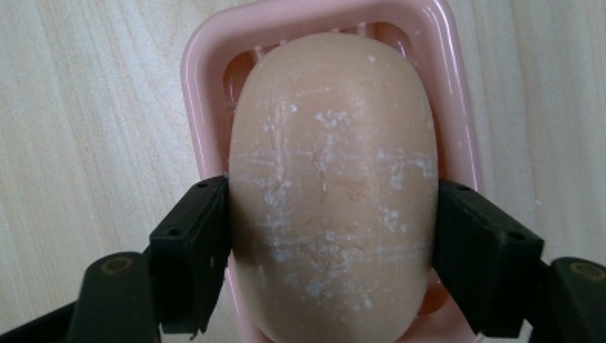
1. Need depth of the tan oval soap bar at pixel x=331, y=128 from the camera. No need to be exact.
Around 7 centimeters
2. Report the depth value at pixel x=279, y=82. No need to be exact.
Around 8 centimeters
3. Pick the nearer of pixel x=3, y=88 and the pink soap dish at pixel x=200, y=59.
The pink soap dish at pixel x=200, y=59
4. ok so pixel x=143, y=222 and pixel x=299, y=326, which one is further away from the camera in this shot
Pixel x=143, y=222
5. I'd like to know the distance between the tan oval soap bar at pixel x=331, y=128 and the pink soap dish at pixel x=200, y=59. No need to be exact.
Around 5 centimeters
